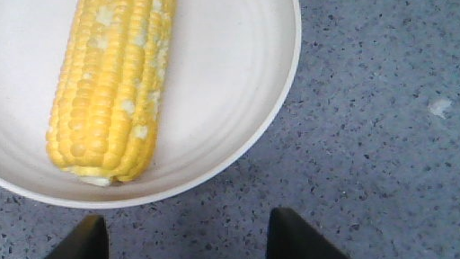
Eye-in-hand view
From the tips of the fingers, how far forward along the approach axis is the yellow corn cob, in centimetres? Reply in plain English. The fingertips would draw even with the yellow corn cob after a forward move of 6.5cm.
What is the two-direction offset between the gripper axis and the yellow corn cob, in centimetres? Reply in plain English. Aiming the tool tip at the yellow corn cob without moving forward requires 3.3cm left and 0.4cm up.
